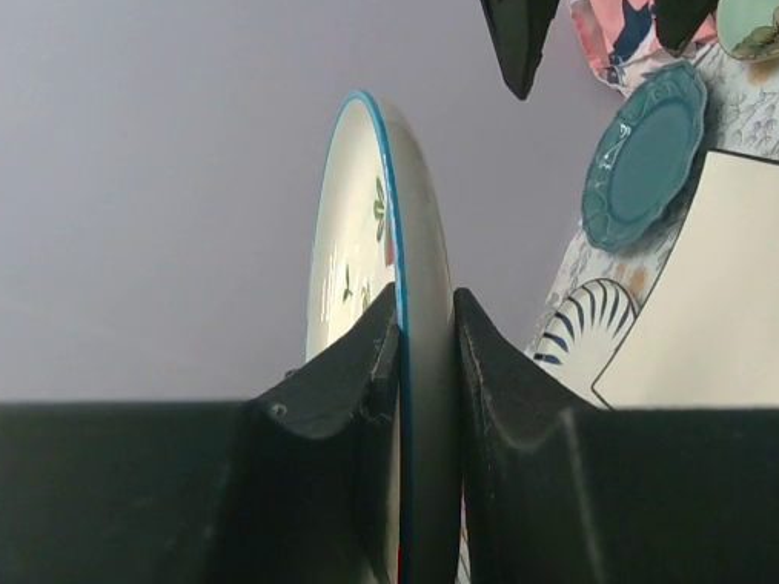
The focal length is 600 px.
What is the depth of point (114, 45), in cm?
66.9
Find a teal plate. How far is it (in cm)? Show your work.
Location: (647, 152)
Opposite edges: (590, 242), (697, 76)
Span in pixels = √((697 - 590)² + (242 - 76)²) = 197 px
True span ≈ 19.5 cm
Distance from the camera = focal length · true span / span in pixels = 600 · 19.5 / 197 = 59.4 cm
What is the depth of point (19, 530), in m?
0.03
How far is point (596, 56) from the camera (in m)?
0.74
